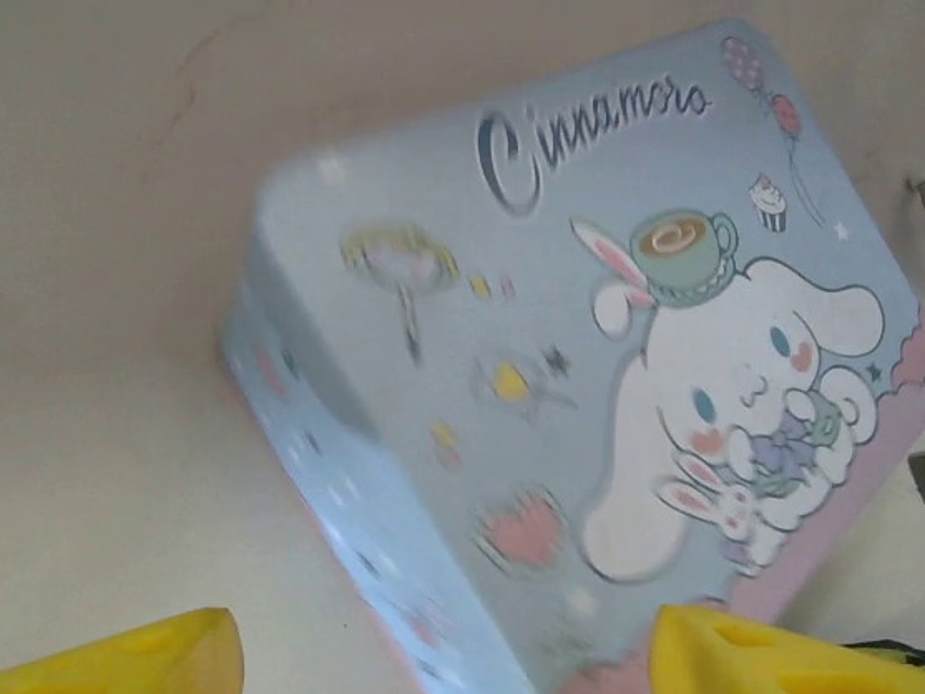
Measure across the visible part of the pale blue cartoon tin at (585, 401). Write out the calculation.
True span ≈ 18.1 cm
Edge pixels: (333, 544), (879, 235)
Apparent span = √((879 - 333)² + (544 - 235)²) = 627 px
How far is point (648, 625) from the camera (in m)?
0.13
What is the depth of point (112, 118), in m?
0.18
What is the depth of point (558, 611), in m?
0.12
